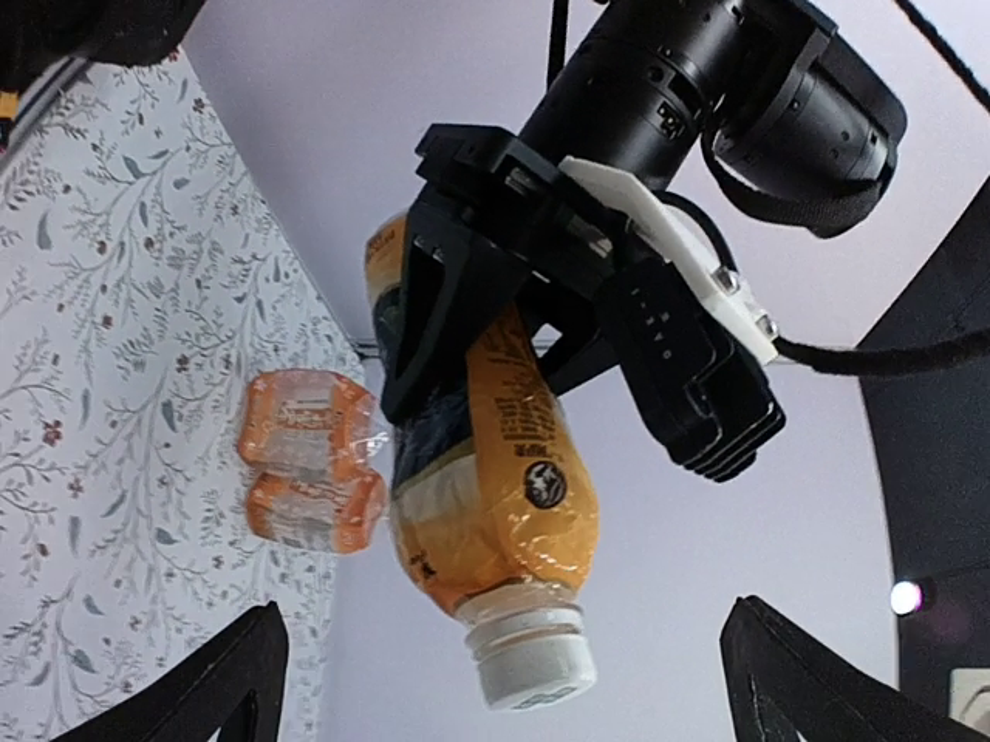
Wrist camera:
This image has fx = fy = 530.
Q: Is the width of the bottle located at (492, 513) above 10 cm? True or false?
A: false
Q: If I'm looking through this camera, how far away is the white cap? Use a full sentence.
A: From where the picture was taken, the white cap is about 12.0 cm away.
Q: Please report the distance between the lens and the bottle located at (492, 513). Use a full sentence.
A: The estimated depth of the bottle located at (492, 513) from the camera is 13.1 cm.
